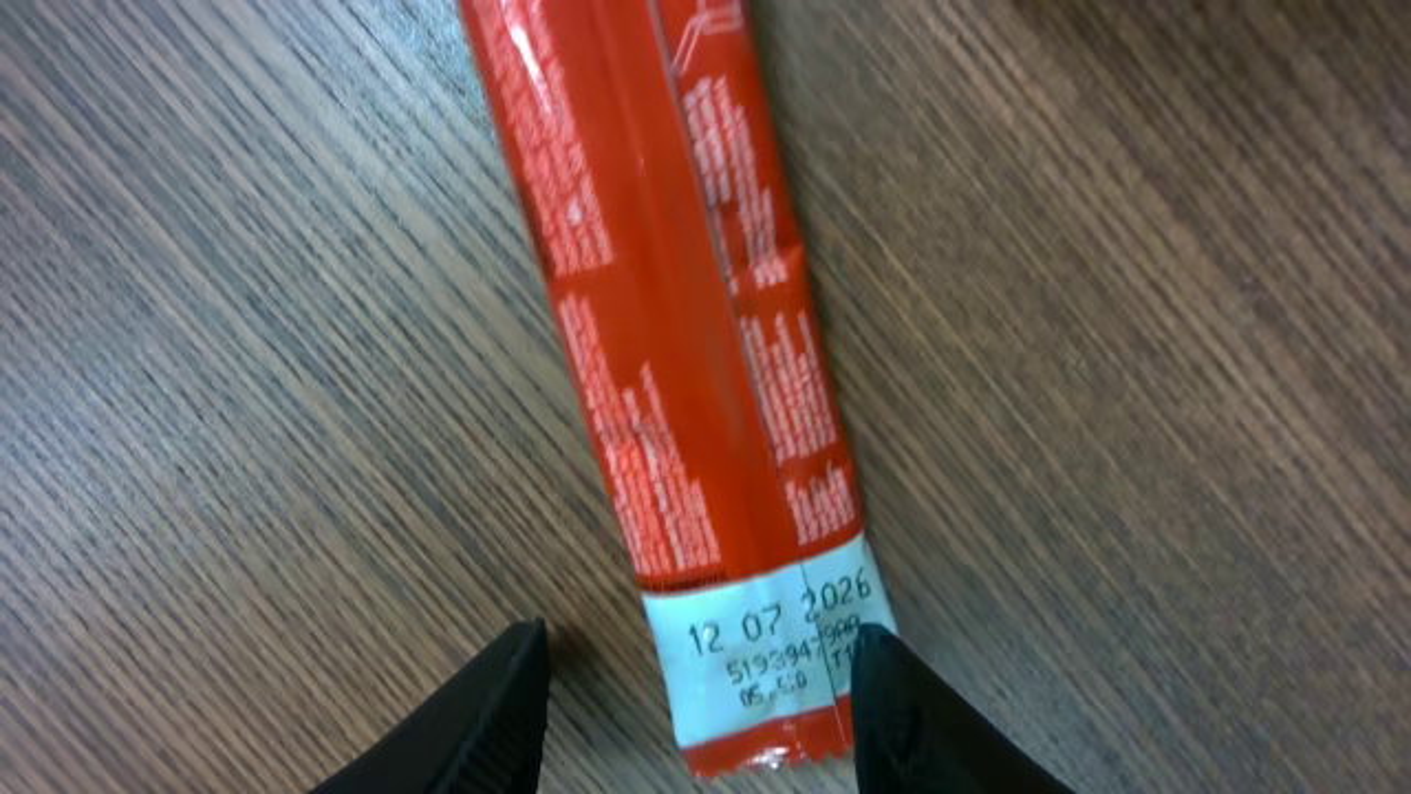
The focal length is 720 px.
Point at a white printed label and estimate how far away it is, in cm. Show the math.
Location: (757, 636)
Endpoints: (664, 672), (890, 609)
Apparent span = √((890 - 664)² + (672 - 609)²) = 235 px
Physical span ≈ 3.2 cm
Depth = focal length · physical span / apparent span = 720 · 3.2 / 235 = 9.8 cm
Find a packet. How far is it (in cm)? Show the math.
Location: (625, 89)
Endpoints: (580, 398), (817, 328)
Apparent span = √((817 - 580)² + (398 - 328)²) = 247 px
Physical span ≈ 3.2 cm
Depth = focal length · physical span / apparent span = 720 · 3.2 / 247 = 9.3 cm
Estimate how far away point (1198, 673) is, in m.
0.10
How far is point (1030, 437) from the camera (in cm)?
9.8
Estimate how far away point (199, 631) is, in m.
0.10
